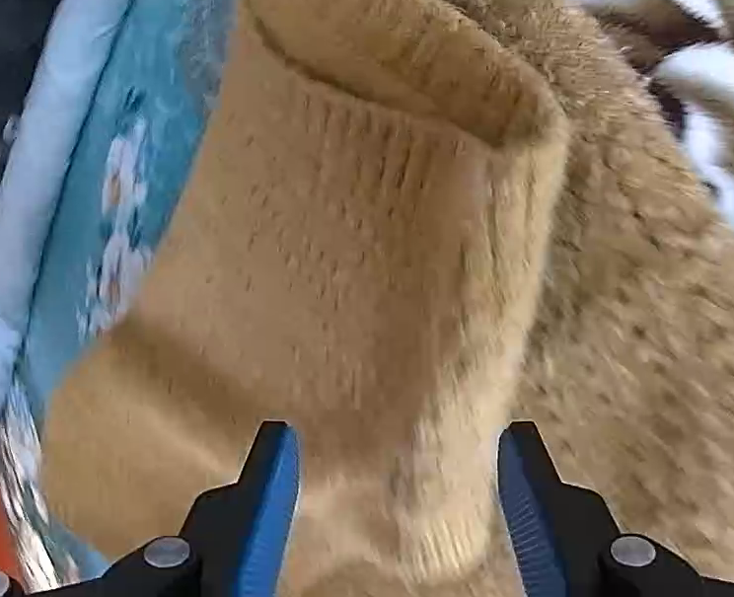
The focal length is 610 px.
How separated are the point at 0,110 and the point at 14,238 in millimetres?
162

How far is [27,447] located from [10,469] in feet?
0.55

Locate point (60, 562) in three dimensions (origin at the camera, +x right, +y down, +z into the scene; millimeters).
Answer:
(-421, 362, 697)

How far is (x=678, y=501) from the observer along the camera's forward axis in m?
0.13

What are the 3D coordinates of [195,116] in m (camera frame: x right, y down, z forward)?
(-0.097, -0.102, 0.323)

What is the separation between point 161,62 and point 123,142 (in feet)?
0.25

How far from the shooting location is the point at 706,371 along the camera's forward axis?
12.3cm

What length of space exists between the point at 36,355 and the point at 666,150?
2.254ft

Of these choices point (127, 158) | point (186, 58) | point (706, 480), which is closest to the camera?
point (706, 480)

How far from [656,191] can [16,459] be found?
0.94 metres

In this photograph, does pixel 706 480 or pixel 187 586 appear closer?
pixel 187 586

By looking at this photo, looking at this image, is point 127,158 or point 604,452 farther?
point 127,158

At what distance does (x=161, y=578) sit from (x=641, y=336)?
115 mm

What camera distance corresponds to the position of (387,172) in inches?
5.81

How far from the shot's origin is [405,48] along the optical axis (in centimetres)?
14.1

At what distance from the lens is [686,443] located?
0.414 feet

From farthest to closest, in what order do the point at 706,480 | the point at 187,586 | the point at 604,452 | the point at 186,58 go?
the point at 186,58, the point at 604,452, the point at 706,480, the point at 187,586

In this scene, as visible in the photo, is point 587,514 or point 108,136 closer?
point 587,514

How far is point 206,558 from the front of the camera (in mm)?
80

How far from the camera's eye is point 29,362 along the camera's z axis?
2.182ft

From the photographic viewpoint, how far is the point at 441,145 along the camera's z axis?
0.14 meters

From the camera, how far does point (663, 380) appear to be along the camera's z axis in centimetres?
13.0

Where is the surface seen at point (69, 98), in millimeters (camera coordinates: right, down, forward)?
(-250, -164, 443)
